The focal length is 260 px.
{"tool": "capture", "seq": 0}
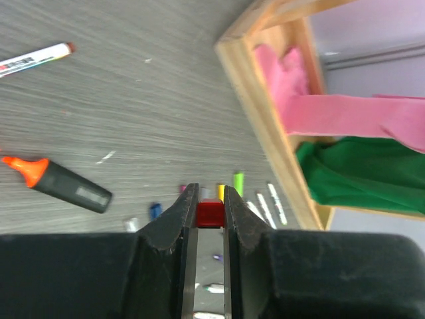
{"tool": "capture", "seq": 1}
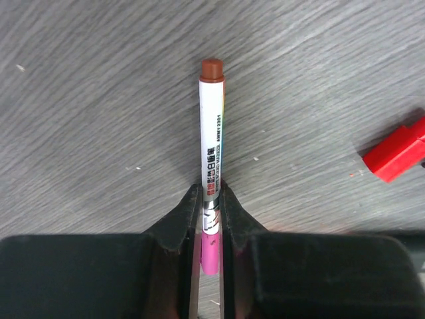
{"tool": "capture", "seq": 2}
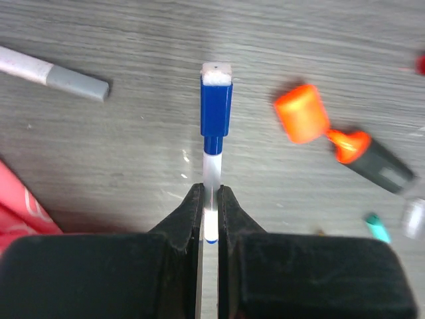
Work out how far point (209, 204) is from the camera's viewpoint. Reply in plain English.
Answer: The range from the camera to point (209, 204) is 5.3 inches.
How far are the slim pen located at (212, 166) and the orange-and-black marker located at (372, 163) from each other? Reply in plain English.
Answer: The straight-line distance between the slim pen located at (212, 166) and the orange-and-black marker located at (372, 163) is 5.3 inches.
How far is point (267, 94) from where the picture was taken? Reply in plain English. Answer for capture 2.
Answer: The z-distance from the camera to point (267, 94) is 6.7 inches.
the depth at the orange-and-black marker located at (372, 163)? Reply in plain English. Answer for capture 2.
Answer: In camera coordinates, the orange-and-black marker located at (372, 163) has a depth of 7.5 inches.
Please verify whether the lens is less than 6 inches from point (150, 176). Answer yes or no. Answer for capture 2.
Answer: No
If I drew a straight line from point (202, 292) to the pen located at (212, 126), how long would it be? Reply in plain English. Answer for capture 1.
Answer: The actual distance between point (202, 292) and the pen located at (212, 126) is close to 6.2 inches.
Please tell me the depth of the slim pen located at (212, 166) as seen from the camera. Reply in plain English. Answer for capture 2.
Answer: The range from the camera to the slim pen located at (212, 166) is 4.9 inches.
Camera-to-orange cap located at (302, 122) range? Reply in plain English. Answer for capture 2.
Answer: The orange cap located at (302, 122) has a depth from the camera of 6.6 inches.
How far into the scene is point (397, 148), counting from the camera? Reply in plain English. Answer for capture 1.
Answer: Along the camera's viewing axis, point (397, 148) is 4.5 inches out.
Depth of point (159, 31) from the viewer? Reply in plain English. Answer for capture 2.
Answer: Point (159, 31) lies at roughly 5.7 inches from the camera.
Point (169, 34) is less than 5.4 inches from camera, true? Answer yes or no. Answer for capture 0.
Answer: No
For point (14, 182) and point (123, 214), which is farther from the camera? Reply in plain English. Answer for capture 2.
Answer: Checking point (14, 182) against point (123, 214), the farther from the camera turns out to be point (123, 214).
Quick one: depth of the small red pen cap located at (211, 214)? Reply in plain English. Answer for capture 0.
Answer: Measured from the camera, the small red pen cap located at (211, 214) is 4.9 inches away.
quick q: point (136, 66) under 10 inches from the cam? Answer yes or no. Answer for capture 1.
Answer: Yes
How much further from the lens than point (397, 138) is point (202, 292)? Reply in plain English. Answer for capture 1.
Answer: The offset in depth of point (202, 292) relative to point (397, 138) is 3.8 inches.
